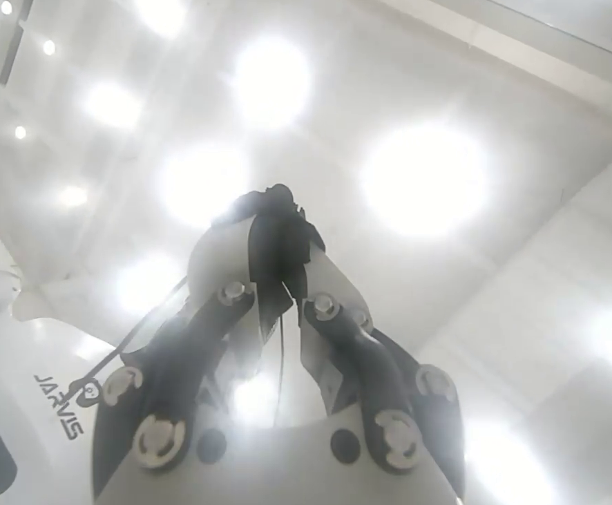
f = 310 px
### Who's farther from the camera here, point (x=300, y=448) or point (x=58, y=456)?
Point (x=58, y=456) is more distant.

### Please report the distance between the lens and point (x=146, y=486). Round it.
Close to 6 centimetres.

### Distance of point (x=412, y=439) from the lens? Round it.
Roughly 7 centimetres from the viewpoint.

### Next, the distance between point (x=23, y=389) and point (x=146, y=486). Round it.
About 33 centimetres, straight-line.

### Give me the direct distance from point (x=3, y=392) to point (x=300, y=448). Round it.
Somewhere around 35 centimetres.

